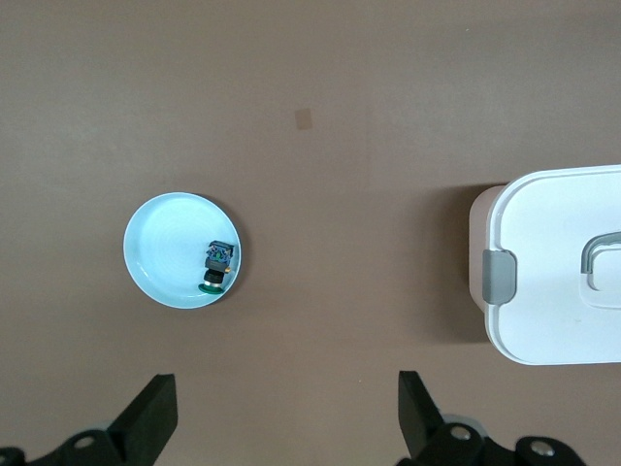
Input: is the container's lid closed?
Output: Yes, the white lid is on the container.
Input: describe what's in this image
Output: A small toy figure sits on a round light blue plate on a brownish surface, with a white lidded container to the right and two black gripper fingers at the bottom edge.
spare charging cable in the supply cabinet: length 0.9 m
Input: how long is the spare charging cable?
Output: 0.9 m
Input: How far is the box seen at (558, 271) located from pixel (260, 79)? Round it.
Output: 47 centimetres.
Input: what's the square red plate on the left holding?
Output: The plate is round and light blue, not square and red, and it's holding a small toy figure.
